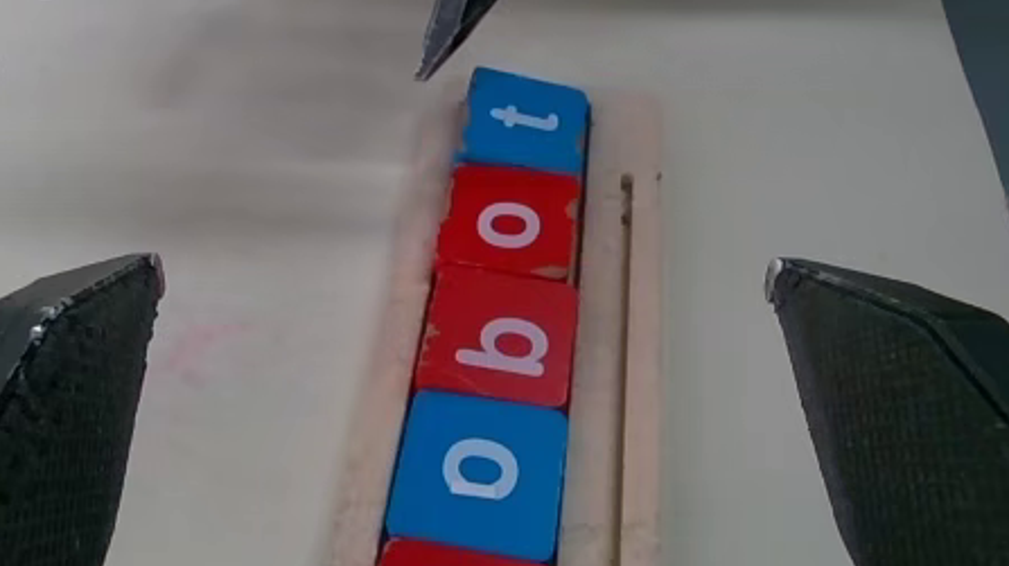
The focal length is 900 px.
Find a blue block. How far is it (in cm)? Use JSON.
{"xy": [484, 463], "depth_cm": 16.8}
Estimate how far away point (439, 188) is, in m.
0.221
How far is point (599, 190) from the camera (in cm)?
21.7
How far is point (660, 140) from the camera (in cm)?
23.1
